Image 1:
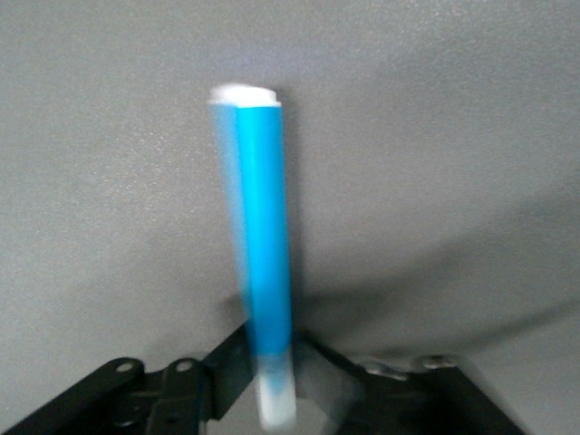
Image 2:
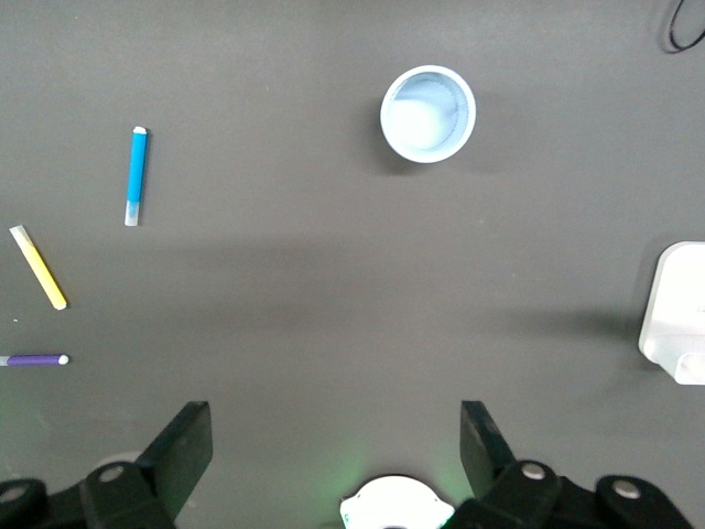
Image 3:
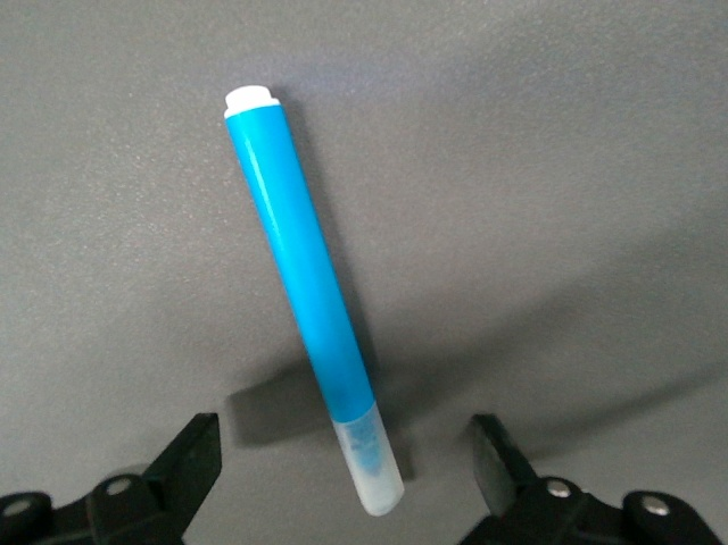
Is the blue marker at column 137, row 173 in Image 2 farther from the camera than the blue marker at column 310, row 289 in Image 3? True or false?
true
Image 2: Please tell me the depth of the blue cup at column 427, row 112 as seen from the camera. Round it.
approximately 51 cm
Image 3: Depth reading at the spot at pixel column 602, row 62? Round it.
approximately 11 cm
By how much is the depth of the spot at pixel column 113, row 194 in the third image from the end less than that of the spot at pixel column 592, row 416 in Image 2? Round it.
48 cm
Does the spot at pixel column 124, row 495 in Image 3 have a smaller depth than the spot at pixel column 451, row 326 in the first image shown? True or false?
true
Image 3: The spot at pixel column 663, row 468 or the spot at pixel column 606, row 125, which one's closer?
the spot at pixel column 606, row 125
